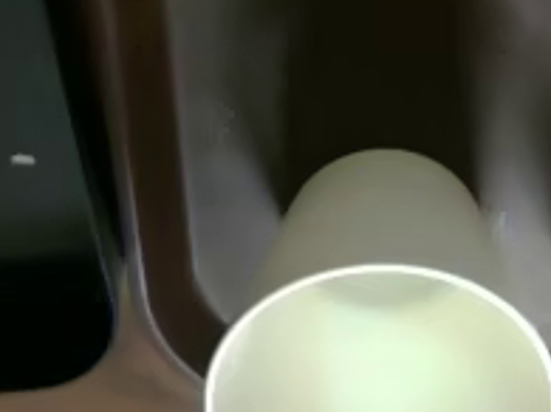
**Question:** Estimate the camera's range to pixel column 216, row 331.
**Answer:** 29.4 cm

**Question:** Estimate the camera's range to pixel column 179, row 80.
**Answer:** 26.0 cm

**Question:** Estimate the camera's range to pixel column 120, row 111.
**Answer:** 26.1 cm

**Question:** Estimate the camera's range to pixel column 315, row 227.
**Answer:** 22.1 cm

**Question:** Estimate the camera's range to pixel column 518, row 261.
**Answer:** 27.5 cm

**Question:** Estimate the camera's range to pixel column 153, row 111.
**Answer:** 26.3 cm

